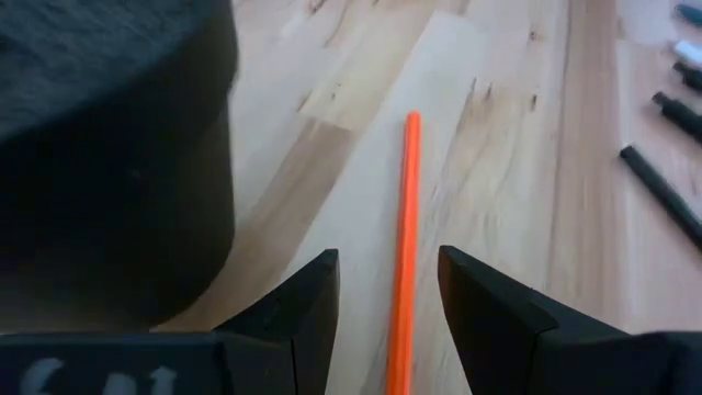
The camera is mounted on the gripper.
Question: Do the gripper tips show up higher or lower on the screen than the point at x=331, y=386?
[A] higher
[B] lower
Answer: A

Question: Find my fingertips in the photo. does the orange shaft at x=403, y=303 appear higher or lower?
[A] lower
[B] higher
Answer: A

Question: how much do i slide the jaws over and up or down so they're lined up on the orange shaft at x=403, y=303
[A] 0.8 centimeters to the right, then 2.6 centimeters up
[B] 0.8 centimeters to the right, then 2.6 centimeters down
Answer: B

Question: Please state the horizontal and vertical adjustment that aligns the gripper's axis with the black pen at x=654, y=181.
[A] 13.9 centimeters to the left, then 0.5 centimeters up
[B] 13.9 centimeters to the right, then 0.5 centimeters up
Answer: B

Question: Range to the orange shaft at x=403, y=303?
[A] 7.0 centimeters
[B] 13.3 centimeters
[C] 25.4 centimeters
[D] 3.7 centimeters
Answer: B

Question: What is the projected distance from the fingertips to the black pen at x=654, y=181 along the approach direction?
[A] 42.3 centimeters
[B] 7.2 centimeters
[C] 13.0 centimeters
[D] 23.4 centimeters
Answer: B

